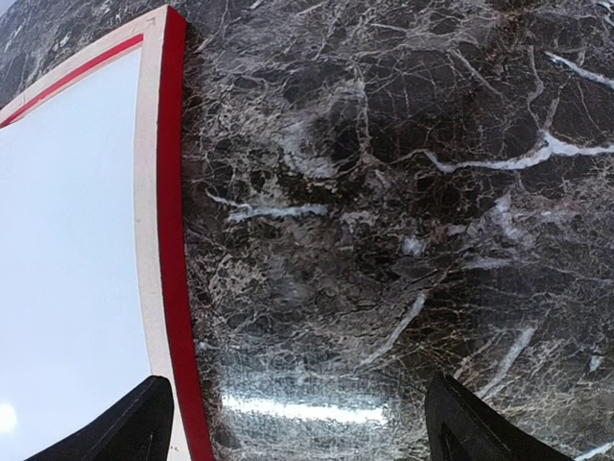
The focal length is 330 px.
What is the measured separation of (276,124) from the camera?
147 millimetres

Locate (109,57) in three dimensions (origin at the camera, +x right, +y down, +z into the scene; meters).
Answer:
(-0.120, -0.111, 0.165)

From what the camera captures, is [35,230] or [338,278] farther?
[35,230]

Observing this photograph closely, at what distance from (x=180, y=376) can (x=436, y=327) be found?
122 mm

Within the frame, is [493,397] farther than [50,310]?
No

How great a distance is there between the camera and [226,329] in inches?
6.07

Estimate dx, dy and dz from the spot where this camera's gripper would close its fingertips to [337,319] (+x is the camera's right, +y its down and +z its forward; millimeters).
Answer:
(17, -14, 45)

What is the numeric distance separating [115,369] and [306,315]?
137 millimetres

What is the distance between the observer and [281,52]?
0.482 feet

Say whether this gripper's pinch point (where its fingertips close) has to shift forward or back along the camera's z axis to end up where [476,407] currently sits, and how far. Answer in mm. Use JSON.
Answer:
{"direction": "back", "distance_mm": 26}

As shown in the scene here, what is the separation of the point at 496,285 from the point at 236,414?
0.14m

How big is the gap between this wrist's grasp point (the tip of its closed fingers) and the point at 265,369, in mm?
59

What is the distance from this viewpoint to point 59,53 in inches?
8.14

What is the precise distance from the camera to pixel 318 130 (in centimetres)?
14.2

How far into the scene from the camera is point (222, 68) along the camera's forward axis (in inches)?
6.15

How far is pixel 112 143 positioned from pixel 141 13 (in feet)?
0.32

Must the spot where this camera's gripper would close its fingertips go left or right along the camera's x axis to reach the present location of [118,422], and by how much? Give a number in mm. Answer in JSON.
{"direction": "left", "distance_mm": 45}

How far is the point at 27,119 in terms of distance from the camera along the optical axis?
209 mm

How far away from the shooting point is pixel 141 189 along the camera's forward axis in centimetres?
14.6

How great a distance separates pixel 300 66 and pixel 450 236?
0.10 meters

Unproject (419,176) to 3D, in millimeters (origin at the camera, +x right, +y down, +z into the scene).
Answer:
(50, -23, 129)

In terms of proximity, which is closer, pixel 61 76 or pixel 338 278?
pixel 338 278

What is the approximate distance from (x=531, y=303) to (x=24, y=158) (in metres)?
0.36

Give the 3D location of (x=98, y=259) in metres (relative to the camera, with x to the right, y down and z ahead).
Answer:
(-0.125, 0.018, 0.179)

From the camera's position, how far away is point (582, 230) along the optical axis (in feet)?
0.35

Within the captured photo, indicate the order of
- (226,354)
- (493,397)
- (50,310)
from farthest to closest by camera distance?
1. (50,310)
2. (226,354)
3. (493,397)

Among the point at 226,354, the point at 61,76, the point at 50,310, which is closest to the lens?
the point at 226,354
